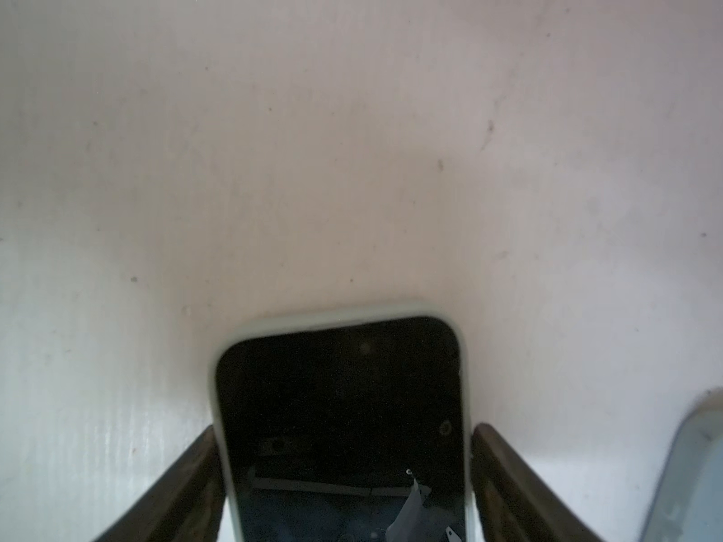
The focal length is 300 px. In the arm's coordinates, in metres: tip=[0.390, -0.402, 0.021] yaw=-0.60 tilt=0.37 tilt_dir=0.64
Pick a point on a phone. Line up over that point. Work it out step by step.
Phone: at (343, 426)
Going straight down, the gripper lands at: (349, 441)
Gap right in the picture ≈ -0.003 m
Gap up in the picture ≈ 0.008 m
Picture right, in the arm's axes = (cos(yaw), sin(yaw)) = (cos(-0.60), sin(-0.60)) = (0.825, -0.565)
Picture up, in the arm's axes = (-sin(yaw), cos(yaw)) = (0.565, 0.825)
Move = gap right * picture right + gap up * picture up = -0.003 * (0.825, -0.565) + 0.008 * (0.565, 0.825) = (0.002, 0.008) m
Target = tip + move = (0.390, -0.402) + (0.002, 0.008) = (0.392, -0.394) m
Length of the move = sqrt(0.002^2 + 0.008^2) = 0.008 m
Lined up before the move (within 0.02 m)? 0.008 < 0.02, so yes
